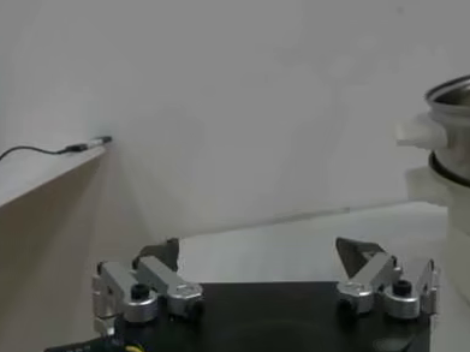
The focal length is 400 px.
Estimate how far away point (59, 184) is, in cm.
78.8
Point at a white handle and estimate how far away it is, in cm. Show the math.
Position in the image: (420, 132)
Opposite edges: (396, 131), (445, 131)
Apparent size = 445 - 396 = 49 px
True size ≈ 4.6 cm
Distance from the camera = focal length * true size / apparent size = 400 * 4.6 / 49 = 37.6 cm
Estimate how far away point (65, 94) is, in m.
0.75
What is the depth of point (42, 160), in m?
0.66
